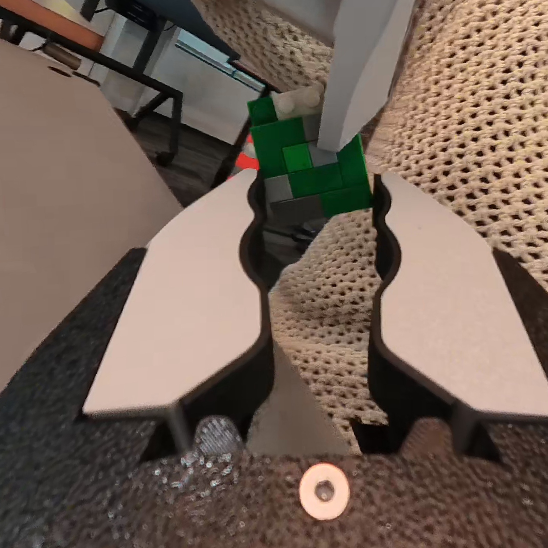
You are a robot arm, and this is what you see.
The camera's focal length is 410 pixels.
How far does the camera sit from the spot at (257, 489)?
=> 2.2 inches
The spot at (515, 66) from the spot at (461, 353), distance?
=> 9.0 inches
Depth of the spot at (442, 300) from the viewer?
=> 3.1 inches
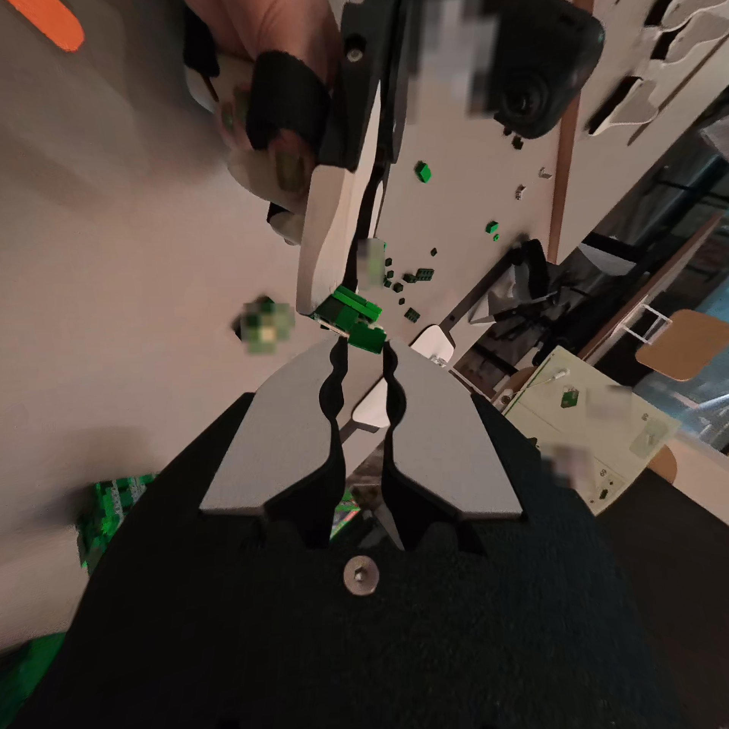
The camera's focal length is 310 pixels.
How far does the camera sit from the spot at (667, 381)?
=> 126.8 inches
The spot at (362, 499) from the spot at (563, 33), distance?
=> 136.1 inches
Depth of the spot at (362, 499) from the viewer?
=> 126.4 inches
